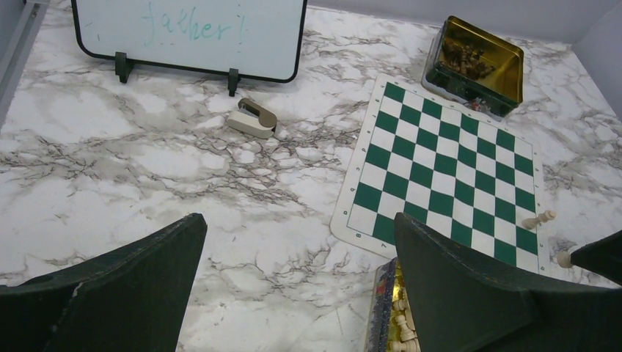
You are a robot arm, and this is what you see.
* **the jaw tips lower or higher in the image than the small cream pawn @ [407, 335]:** Higher.
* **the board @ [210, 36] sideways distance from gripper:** Left: 134 millimeters.
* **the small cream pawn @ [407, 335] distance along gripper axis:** 13 millimeters.
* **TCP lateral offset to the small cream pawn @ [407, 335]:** Right: 114 millimeters.
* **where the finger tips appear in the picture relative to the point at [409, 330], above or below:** Above.
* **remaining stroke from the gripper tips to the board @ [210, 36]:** 357 millimeters.
